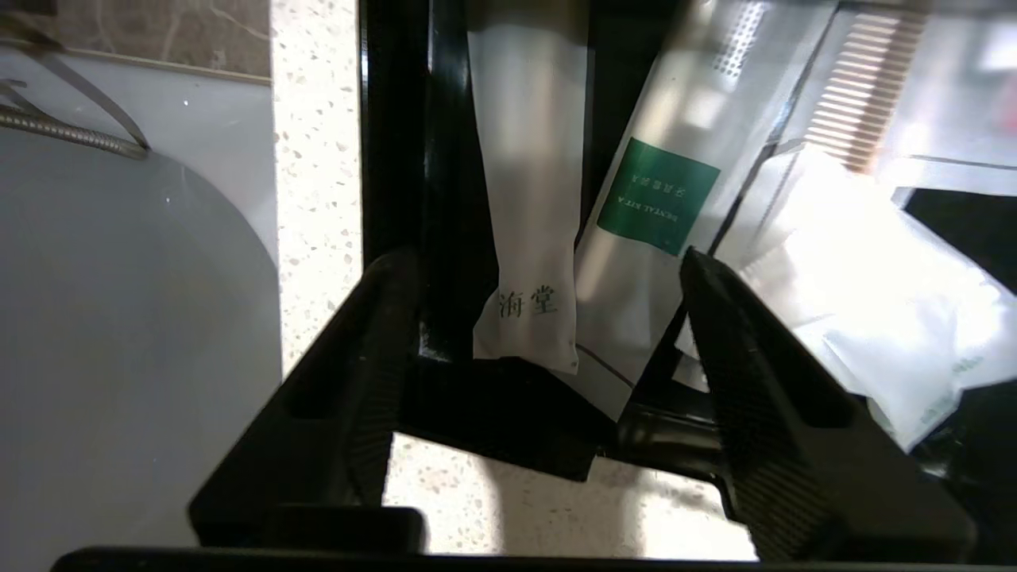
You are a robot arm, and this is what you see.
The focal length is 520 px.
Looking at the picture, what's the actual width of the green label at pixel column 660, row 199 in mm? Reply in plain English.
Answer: To grasp the green label at pixel column 660, row 199, the gripper must open about 27 millimeters.
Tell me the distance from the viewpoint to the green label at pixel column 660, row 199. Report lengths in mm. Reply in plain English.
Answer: The distance from the camera to the green label at pixel column 660, row 199 comes out to 153 millimeters.
